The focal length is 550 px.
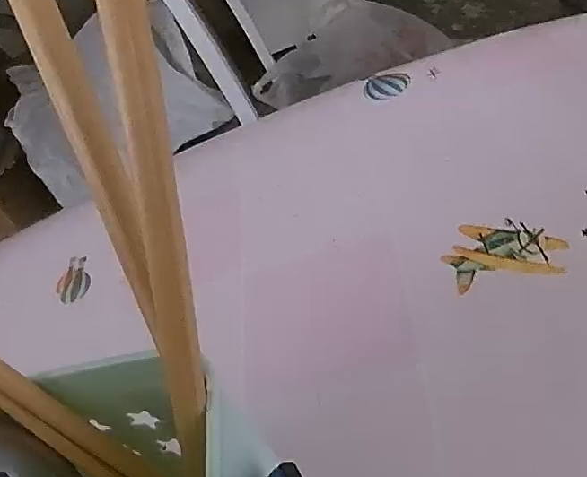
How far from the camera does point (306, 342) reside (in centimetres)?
27.9

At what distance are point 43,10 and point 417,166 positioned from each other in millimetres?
289

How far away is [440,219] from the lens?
0.305 m

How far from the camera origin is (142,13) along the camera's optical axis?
0.080 metres

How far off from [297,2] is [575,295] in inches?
57.87

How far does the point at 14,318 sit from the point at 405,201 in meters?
0.313

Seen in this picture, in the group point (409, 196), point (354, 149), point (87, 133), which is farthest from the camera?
point (354, 149)

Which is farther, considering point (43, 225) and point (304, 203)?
point (43, 225)

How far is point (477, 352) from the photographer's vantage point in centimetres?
23.9

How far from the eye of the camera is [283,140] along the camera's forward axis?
1.388ft

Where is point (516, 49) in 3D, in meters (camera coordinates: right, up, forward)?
(0.182, 0.151, 0.392)

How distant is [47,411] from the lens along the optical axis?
4.60 inches

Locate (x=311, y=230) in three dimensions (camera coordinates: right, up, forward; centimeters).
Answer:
(1.1, 0.5, 33.8)

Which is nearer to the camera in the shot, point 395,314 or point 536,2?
point 395,314

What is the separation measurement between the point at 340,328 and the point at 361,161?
0.133m

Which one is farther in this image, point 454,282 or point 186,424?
point 454,282

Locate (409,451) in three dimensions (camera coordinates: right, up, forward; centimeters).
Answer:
(5.3, -8.6, 21.8)

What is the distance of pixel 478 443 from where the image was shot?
0.209 meters

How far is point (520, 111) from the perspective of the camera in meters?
0.341

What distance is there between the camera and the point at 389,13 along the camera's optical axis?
1189 millimetres

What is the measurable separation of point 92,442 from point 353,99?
1.171ft

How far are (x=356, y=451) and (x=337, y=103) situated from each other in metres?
0.283

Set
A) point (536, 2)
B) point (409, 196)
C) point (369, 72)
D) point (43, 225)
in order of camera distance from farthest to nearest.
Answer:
point (536, 2)
point (369, 72)
point (43, 225)
point (409, 196)
